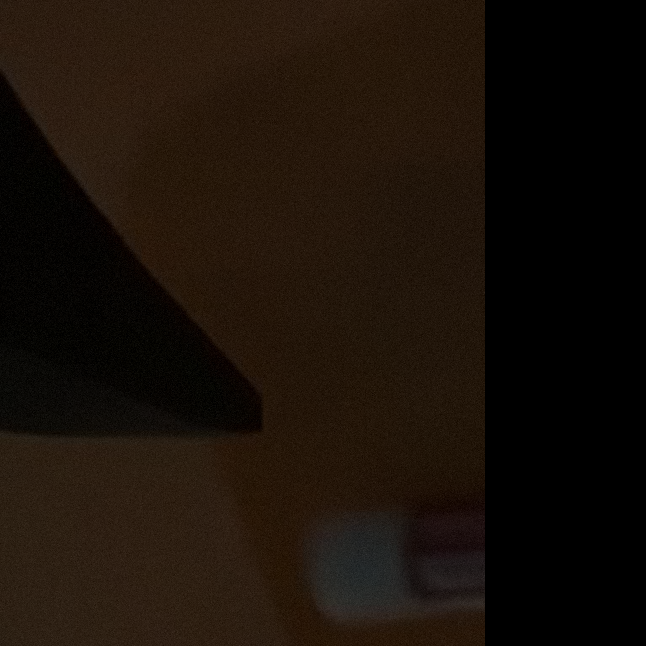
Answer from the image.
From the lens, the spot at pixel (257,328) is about 19 cm away.
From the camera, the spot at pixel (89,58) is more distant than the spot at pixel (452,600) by 4 cm.
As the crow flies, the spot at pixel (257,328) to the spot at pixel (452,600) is 6 cm.
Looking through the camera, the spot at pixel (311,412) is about 19 cm away.
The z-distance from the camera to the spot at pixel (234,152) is 19 cm.
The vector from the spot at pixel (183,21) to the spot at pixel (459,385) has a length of 8 cm.
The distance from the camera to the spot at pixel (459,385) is 18 cm.
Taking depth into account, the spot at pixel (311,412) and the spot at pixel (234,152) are 4 cm apart.
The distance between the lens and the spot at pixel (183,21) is 19 cm.
